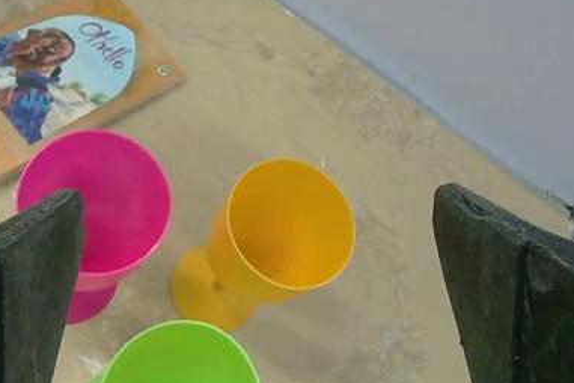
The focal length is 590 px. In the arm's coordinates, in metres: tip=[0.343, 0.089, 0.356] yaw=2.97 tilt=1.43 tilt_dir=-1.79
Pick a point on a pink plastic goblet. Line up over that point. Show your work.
Pink plastic goblet: at (121, 181)
Where the gripper would land: (128, 337)
Error right in the image ≈ -0.010 m
Error up in the image ≈ 0.099 m
Image right, in the arm's axes = (cos(yaw), sin(yaw)) = (cos(2.97), sin(2.97)) = (-0.985, 0.171)
Image up, in the arm's axes = (-sin(yaw), cos(yaw)) = (-0.171, -0.985)
Move = error right × image right + error up × image up = -0.010 × (-0.985, 0.171) + 0.099 × (-0.171, -0.985) = (-0.007, -0.099) m
Goal = tip + move = (0.343, 0.089) + (-0.007, -0.099) = (0.336, -0.010) m
Distance to move = √((-0.007)² + (-0.099)²) = 0.099 m
Lined up already (within 0.02 m)? 0.099 ≥ 0.02, so no
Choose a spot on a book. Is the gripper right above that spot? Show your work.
Book: at (64, 68)
Where the gripper would land: (128, 337)
Error right in the image ≈ -0.059 m
Error up in the image ≈ 0.254 m
Image right, in the arm's axes = (cos(yaw), sin(yaw)) = (cos(2.97), sin(2.97)) = (-0.985, 0.171)
Image up, in the arm's axes = (-sin(yaw), cos(yaw)) = (-0.171, -0.985)
Move = error right × image right + error up × image up = -0.059 × (-0.985, 0.171) + 0.254 × (-0.171, -0.985) = (0.015, -0.260) m
Goal = tip + move = (0.343, 0.089) + (0.015, -0.260) = (0.358, -0.171) m
Distance to move = √(0.015² + (-0.260)²) = 0.260 m
Lined up (within 0.02 m)? 0.260 ≥ 0.02, so no
